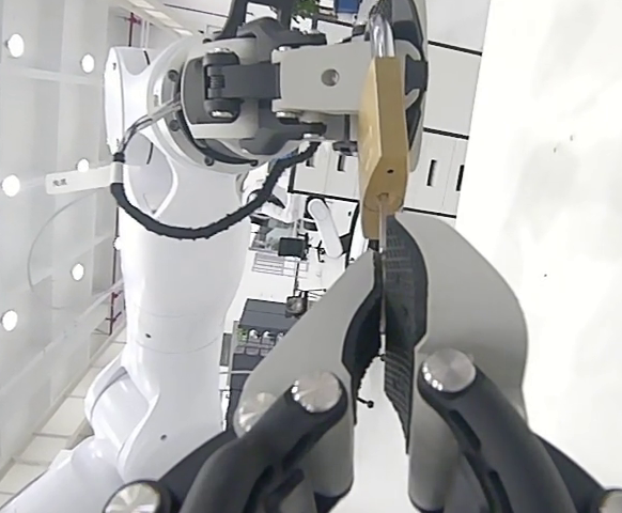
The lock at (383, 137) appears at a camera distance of 12.7 centimetres.
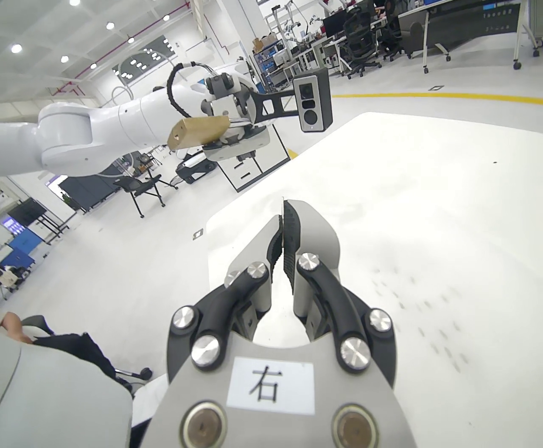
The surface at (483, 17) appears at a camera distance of 165.4 centimetres.
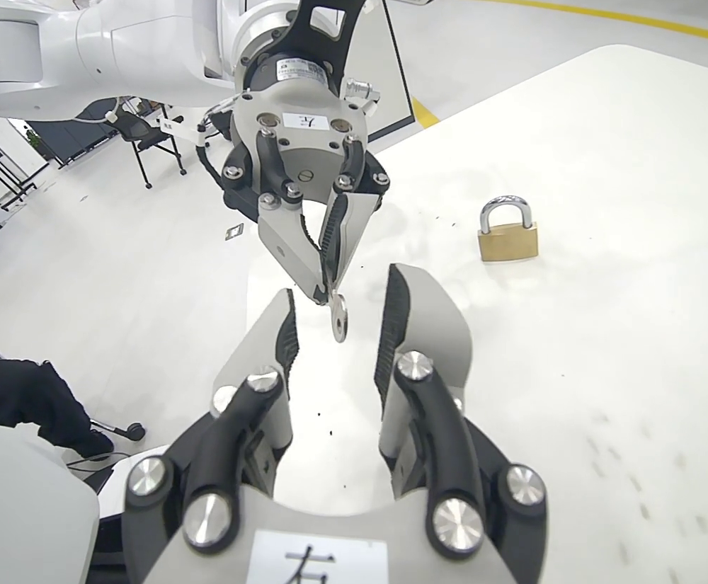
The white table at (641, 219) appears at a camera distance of 27.3 centimetres.
